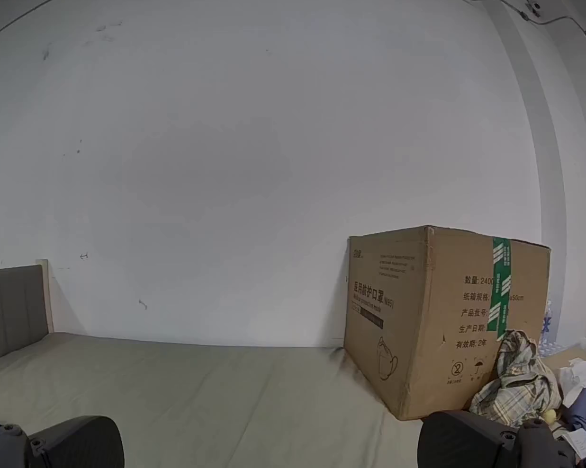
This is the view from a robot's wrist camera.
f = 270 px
In this photo, of the spot at (x=200, y=396) and the spot at (x=267, y=421), the more distant one is the spot at (x=200, y=396).
Of the spot at (x=101, y=246) and the spot at (x=304, y=403), the camera is closer to the spot at (x=304, y=403).
The difference in camera distance, the spot at (x=341, y=193) minus the spot at (x=185, y=400), is 573 millimetres.
